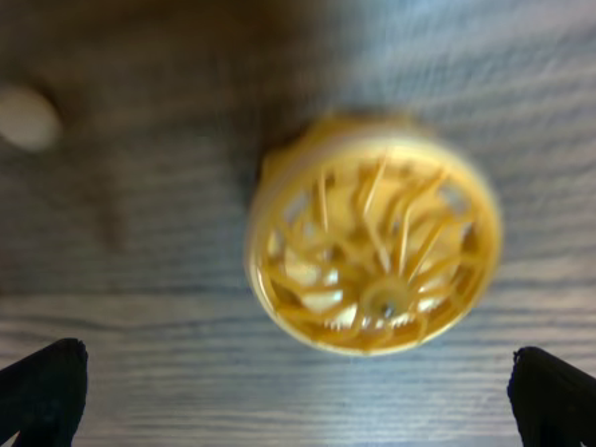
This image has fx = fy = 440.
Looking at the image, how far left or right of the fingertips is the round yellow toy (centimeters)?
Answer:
1.6 to the right
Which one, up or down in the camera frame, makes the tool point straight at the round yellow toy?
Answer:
up
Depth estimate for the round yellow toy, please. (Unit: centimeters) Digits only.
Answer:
8.5
